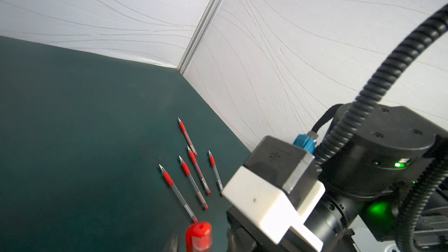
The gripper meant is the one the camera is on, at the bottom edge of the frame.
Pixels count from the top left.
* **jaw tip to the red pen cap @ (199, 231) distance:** 2 centimetres
